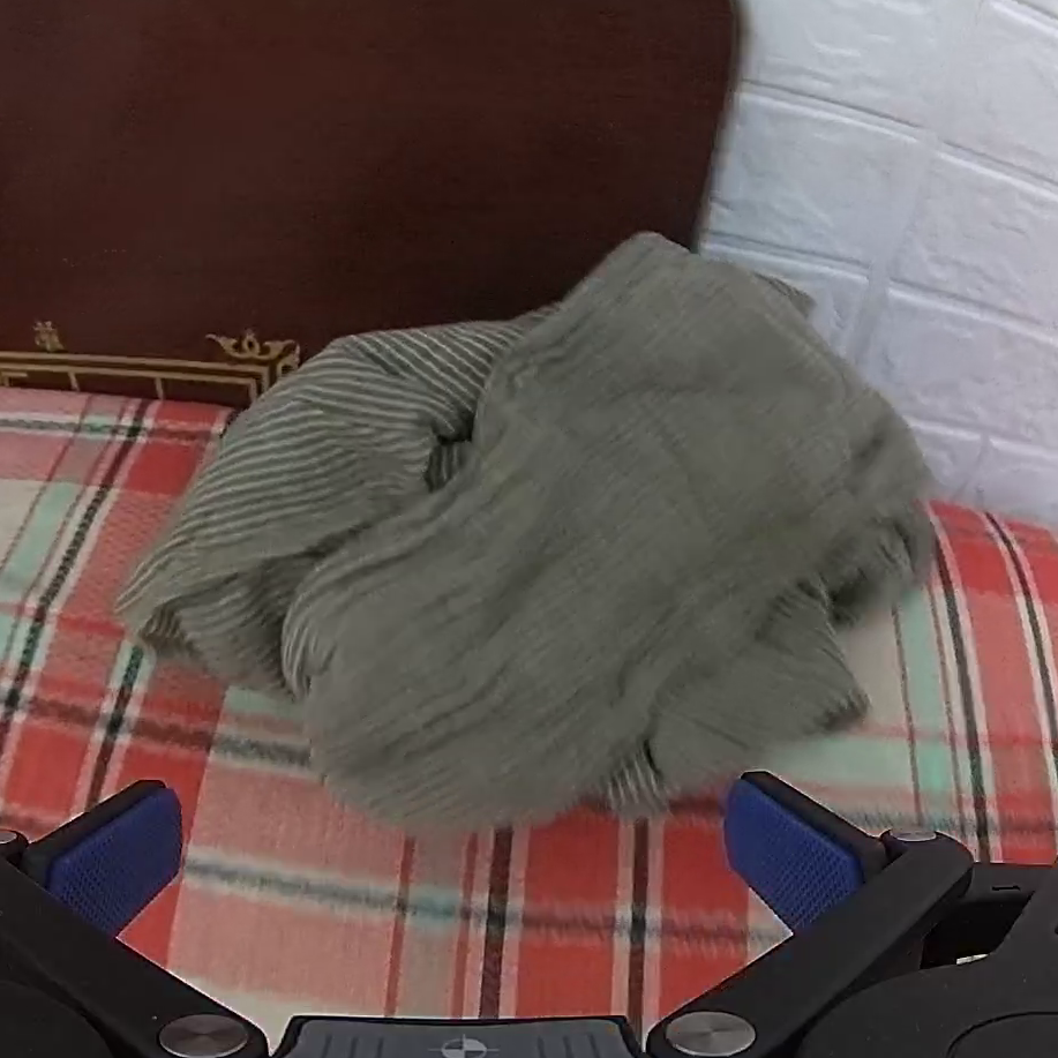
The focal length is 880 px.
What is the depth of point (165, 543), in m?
0.28
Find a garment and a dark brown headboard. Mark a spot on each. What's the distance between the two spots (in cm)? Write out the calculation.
Garment: at (534, 564), depth ≈ 27.0 cm
Dark brown headboard: at (181, 154), depth ≈ 31.5 cm
Offset across the image ≈ 21.7 cm
Depth offset = 31.5 - 27.0 = 4.5 cm
Total distance = sqrt(offset across the image^2 + depth offset^2) = sqrt(21.7^2 + 4.5^2) = 22.2 cm
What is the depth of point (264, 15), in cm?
26.6
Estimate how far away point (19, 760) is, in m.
0.30
